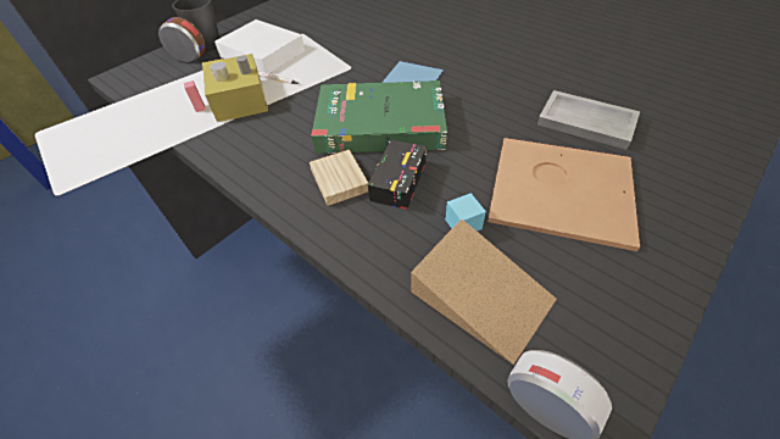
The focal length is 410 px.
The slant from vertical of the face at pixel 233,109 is 0 degrees.
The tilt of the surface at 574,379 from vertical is 86 degrees.
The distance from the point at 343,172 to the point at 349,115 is 5 in.
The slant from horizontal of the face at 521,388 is 90 degrees.
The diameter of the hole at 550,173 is 2 in.
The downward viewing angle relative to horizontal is 50 degrees.
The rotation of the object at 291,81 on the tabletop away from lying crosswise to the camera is 24 degrees.
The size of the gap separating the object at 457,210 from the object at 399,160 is 2 in.
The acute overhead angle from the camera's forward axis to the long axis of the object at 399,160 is 21 degrees.
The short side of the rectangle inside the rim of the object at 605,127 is 3 in.
